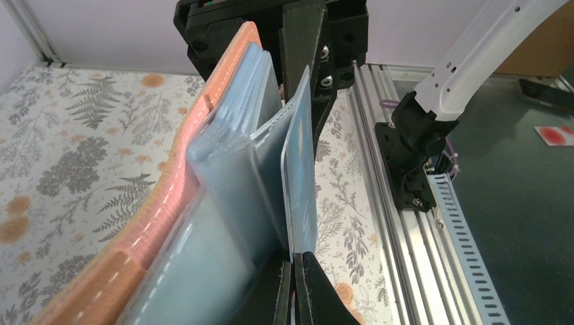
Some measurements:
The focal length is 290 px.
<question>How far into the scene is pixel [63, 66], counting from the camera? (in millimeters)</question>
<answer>It's 680 millimeters away.</answer>
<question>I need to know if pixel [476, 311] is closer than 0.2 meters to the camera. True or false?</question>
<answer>false</answer>
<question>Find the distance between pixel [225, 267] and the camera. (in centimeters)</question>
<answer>7.3 centimeters.</answer>
